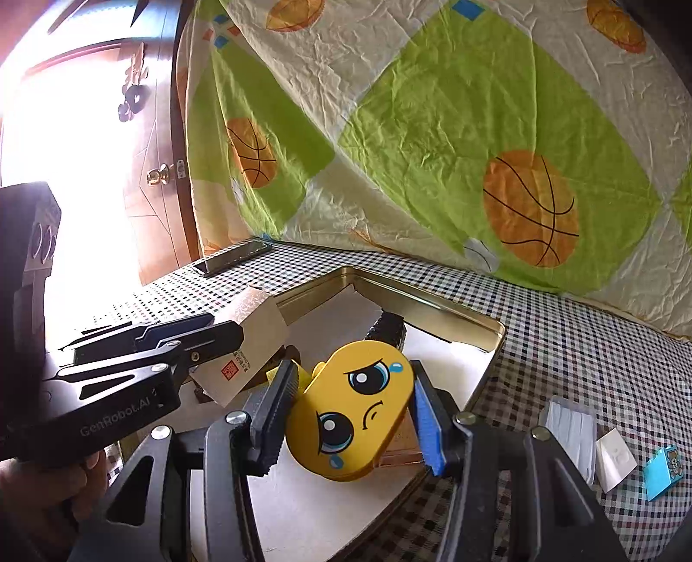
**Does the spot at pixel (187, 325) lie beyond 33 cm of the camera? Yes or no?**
no

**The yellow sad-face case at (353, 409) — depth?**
approximately 9.5 cm

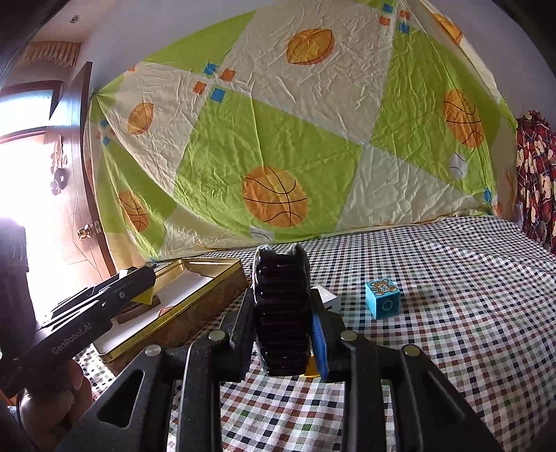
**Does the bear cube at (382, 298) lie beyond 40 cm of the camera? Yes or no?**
no

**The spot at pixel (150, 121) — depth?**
approximately 51.1 cm

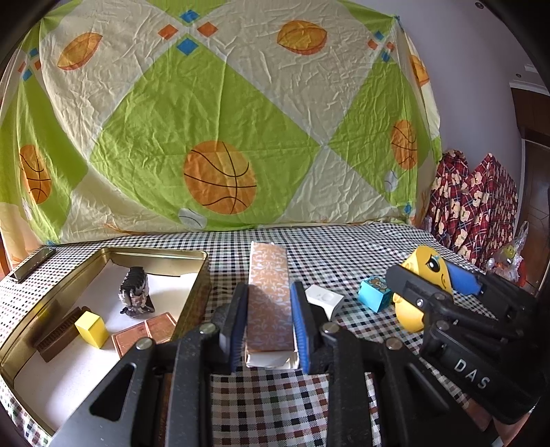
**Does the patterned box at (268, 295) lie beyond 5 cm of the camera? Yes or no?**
yes

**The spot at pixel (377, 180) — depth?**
approximately 53.0 cm

